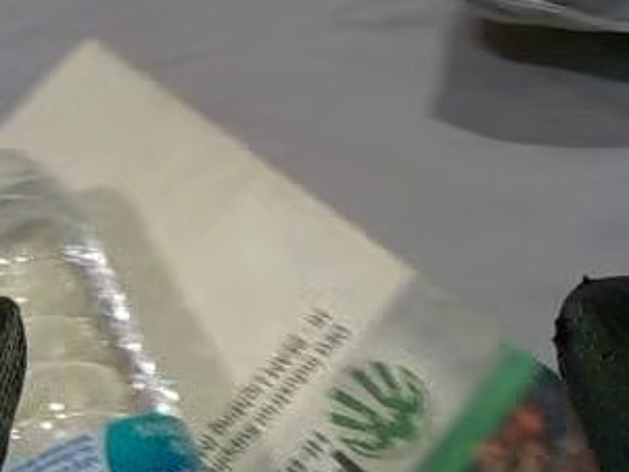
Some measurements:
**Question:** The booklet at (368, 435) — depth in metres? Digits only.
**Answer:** 0.230

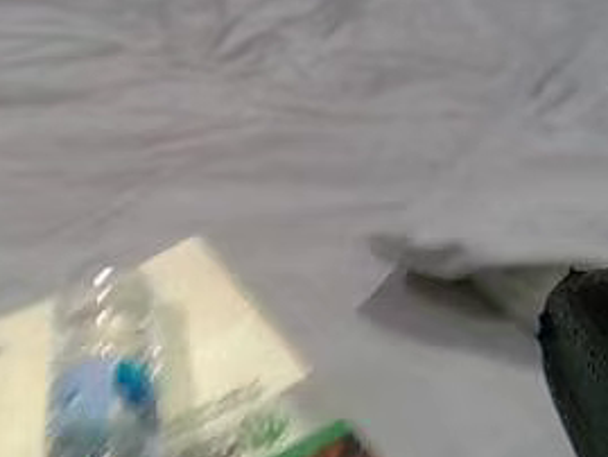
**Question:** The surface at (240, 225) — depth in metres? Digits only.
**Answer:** 0.604

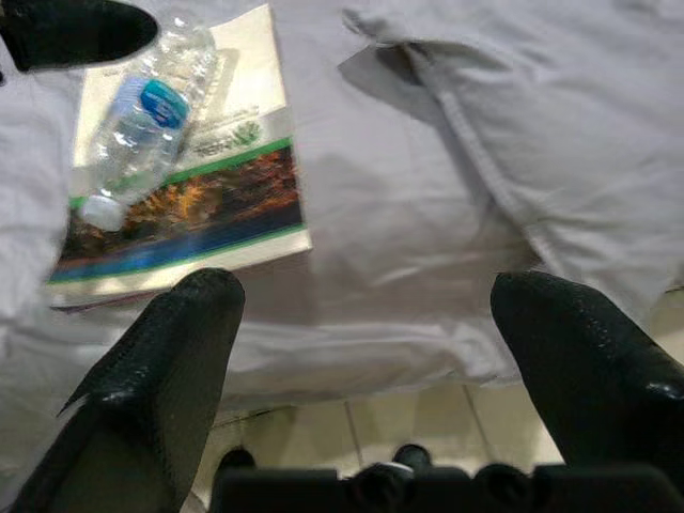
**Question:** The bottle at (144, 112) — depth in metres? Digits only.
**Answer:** 0.326

